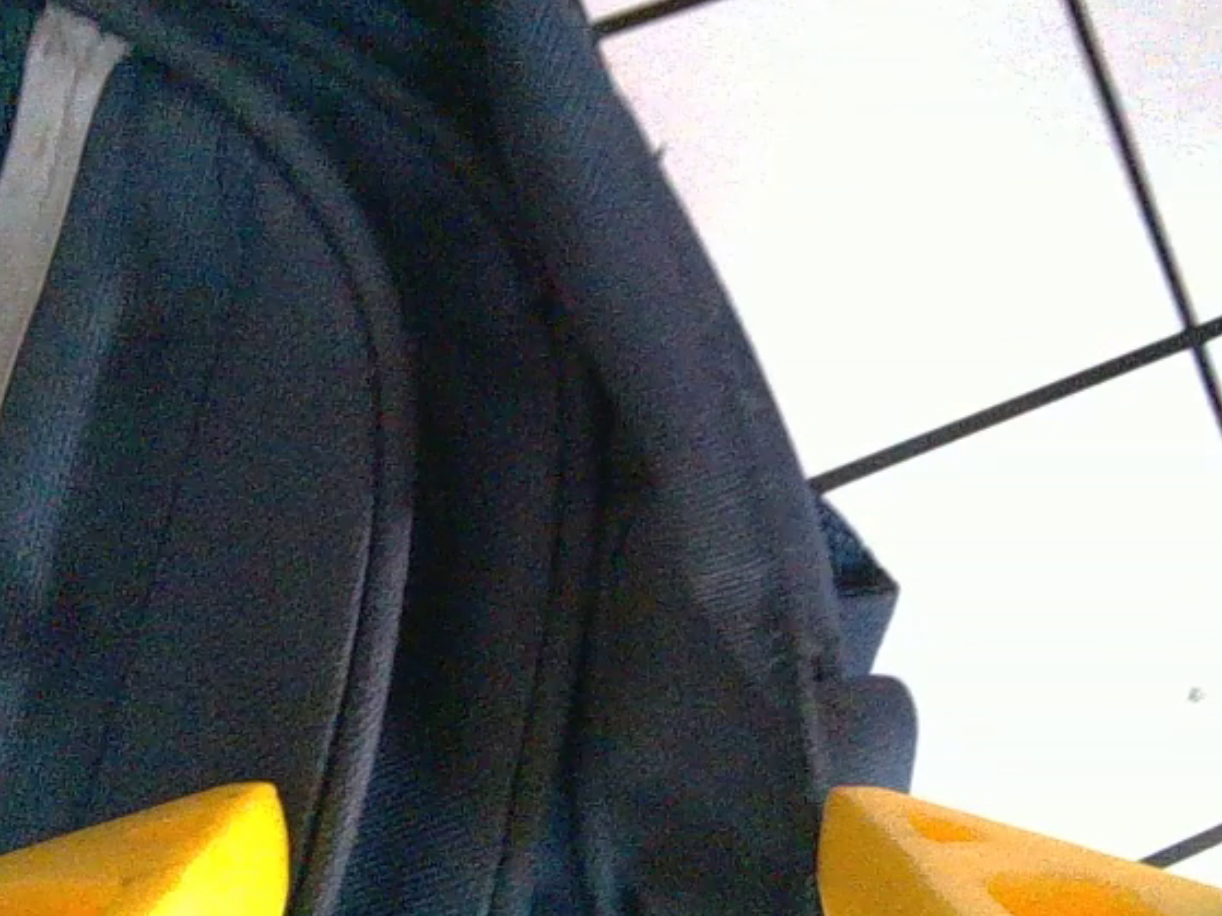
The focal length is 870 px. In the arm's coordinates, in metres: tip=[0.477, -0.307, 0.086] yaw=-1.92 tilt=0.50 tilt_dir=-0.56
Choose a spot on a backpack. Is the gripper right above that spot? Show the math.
Backpack: at (394, 506)
Spot straight below the gripper: (534, 782)
Error right in the image ≈ -0.018 m
Error up in the image ≈ 0.035 m
Image right, in the arm's axes = (cos(yaw), sin(yaw)) = (cos(-1.92), sin(-1.92)) = (-0.342, -0.940)
Image up, in the arm's axes = (-sin(yaw), cos(yaw)) = (0.940, -0.342)
Move = error right * image right + error up * image up = -0.018 * (-0.342, -0.940) + 0.035 * (0.940, -0.342) = (0.039, 0.005) m
Goal = tip + move = (0.477, -0.307) + (0.039, 0.005) = (0.516, -0.302) m
Distance to move = sqrt(0.039^2 + 0.005^2) = 0.039 m
Lined up (within 0.02 m)? 0.039 >= 0.02, so no
